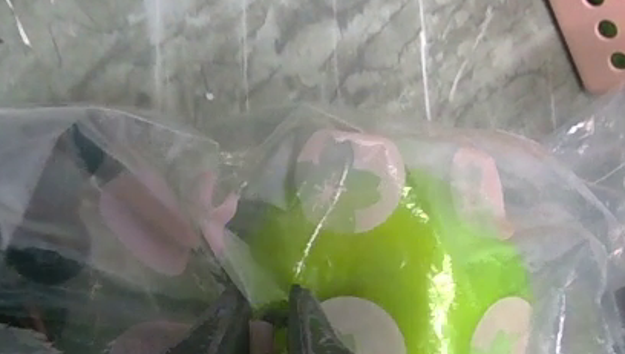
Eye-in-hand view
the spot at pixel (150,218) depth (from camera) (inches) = 6
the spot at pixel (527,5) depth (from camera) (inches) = 11
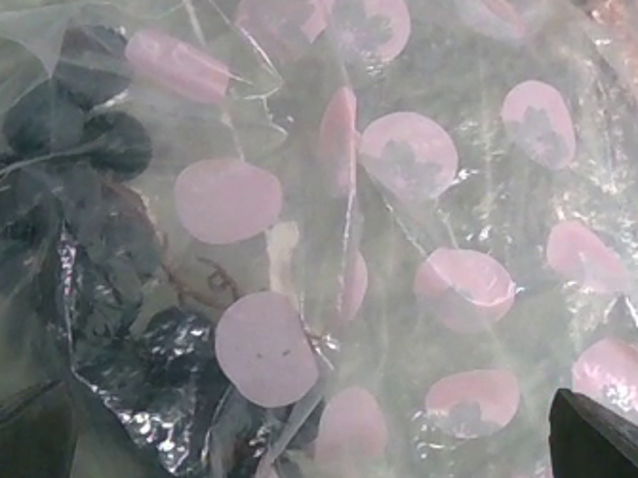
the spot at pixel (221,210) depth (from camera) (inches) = 7
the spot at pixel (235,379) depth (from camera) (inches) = 7
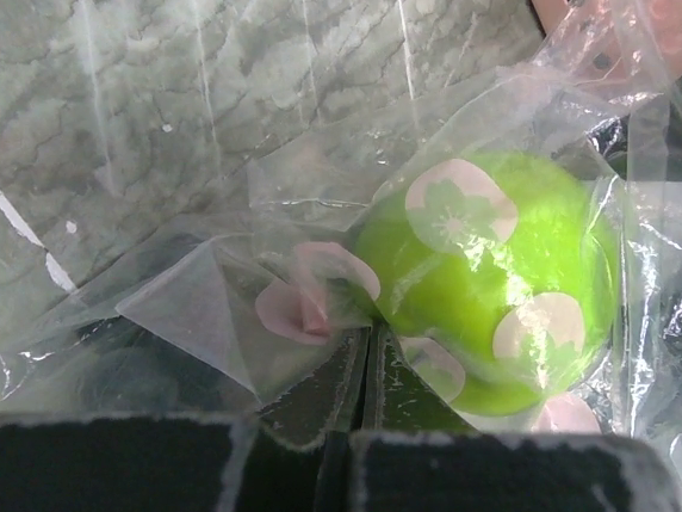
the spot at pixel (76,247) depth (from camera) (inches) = 5
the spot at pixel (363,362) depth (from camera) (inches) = 4
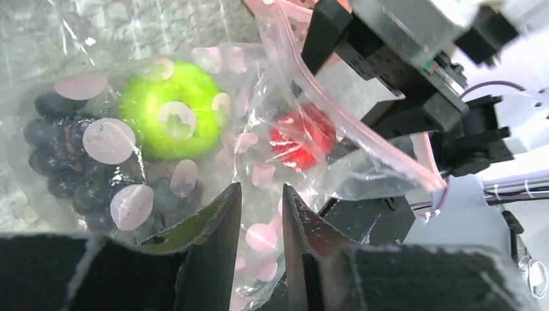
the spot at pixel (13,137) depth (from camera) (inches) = 7
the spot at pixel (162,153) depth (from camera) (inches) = 7
